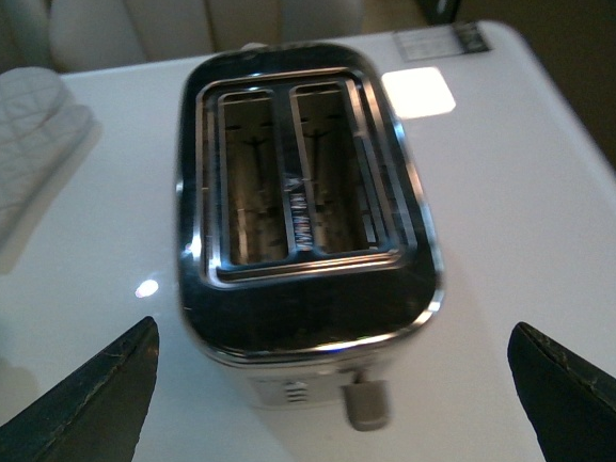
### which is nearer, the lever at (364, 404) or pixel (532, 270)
lever at (364, 404)

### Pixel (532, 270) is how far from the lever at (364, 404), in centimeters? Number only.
29.9

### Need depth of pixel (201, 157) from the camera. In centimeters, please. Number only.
28.6

